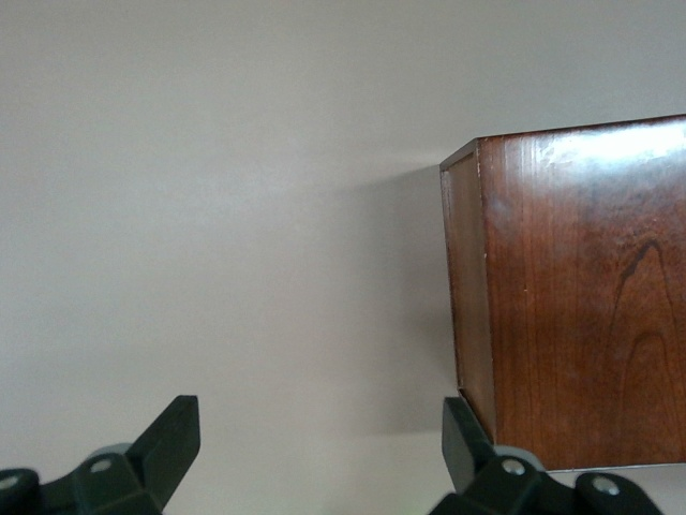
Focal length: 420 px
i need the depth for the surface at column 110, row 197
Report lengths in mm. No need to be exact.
633 mm
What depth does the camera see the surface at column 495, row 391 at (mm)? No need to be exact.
416 mm
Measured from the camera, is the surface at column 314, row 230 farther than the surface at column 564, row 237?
Yes
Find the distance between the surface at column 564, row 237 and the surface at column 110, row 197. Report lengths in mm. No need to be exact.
622 mm
